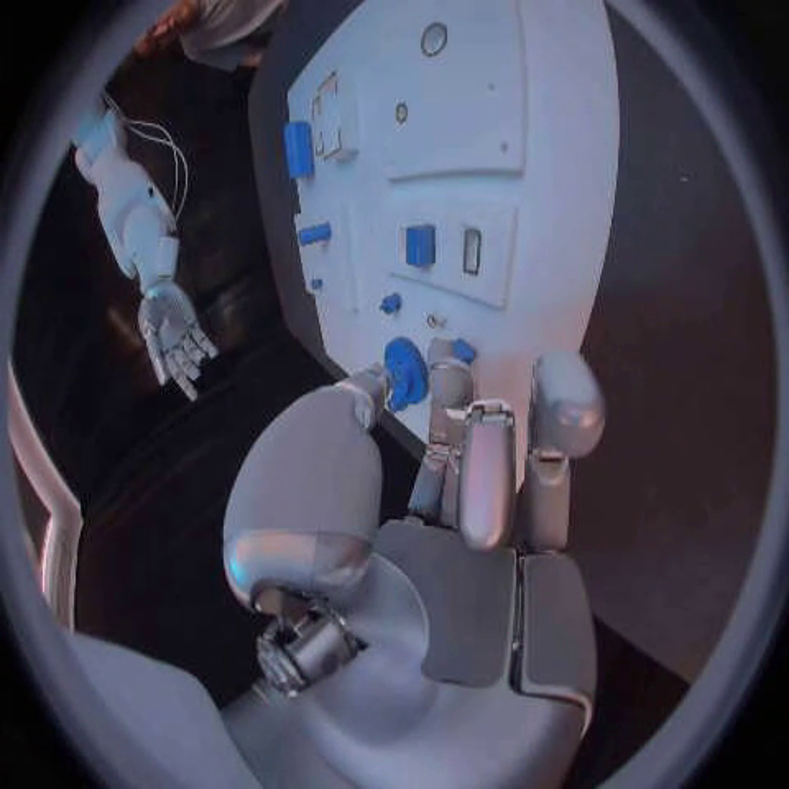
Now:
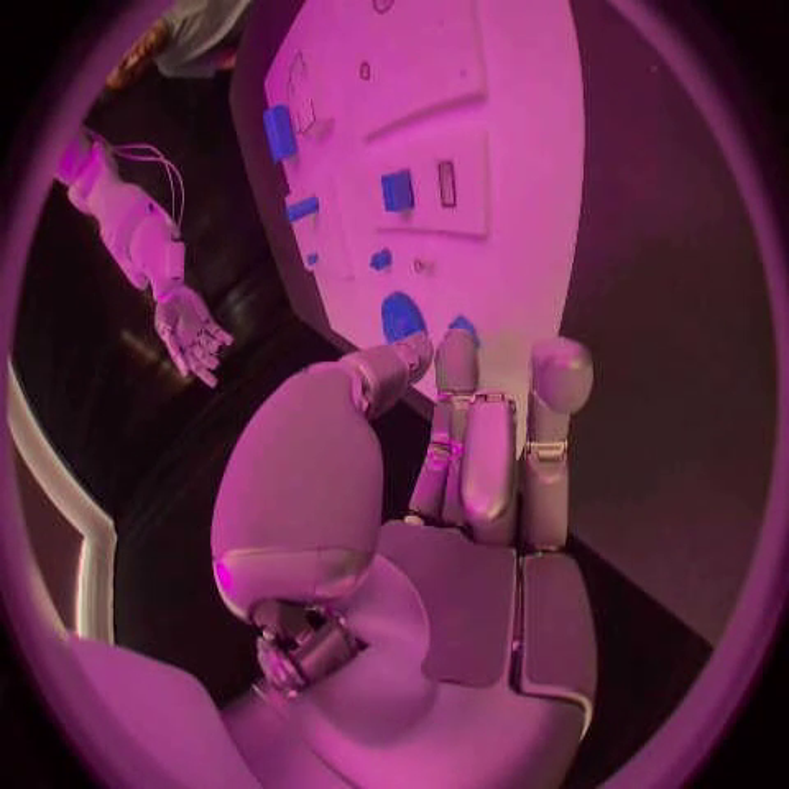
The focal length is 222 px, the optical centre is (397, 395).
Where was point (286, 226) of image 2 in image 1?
[292, 242]
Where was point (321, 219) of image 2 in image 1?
[331, 247]
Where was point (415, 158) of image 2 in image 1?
[442, 217]
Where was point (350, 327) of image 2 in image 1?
[348, 358]
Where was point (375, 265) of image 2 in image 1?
[385, 308]
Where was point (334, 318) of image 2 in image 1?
[331, 345]
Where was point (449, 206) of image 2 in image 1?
[471, 272]
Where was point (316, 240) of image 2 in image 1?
[323, 267]
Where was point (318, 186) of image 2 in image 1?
[332, 214]
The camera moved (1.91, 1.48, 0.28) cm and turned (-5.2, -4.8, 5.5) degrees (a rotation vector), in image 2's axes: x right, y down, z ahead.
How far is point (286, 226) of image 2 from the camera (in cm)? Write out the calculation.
Same point in image 1: (292, 242)
Lens distortion: too large to triangulate
Estimated depth ≈ 36.3 cm
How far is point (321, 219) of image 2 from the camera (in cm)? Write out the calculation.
Same point in image 1: (331, 247)
Lens distortion: too large to triangulate
Estimated depth ≈ 23.1 cm
